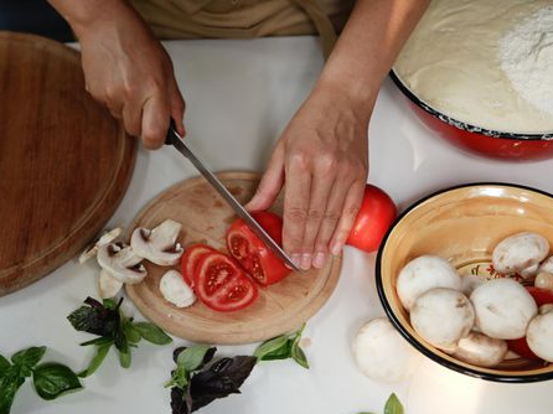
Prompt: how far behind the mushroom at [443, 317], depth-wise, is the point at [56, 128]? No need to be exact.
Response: Close to 24 cm.

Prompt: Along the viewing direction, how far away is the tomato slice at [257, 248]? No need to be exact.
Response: Close to 107 cm.

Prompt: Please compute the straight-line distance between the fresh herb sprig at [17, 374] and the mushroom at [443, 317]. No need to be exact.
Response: Close to 40 cm.

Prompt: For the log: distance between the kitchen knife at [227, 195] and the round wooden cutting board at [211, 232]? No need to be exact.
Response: Roughly 6 cm.

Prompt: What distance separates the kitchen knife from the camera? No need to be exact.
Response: Approximately 109 cm.

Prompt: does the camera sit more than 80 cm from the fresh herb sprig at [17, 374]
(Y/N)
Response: Y

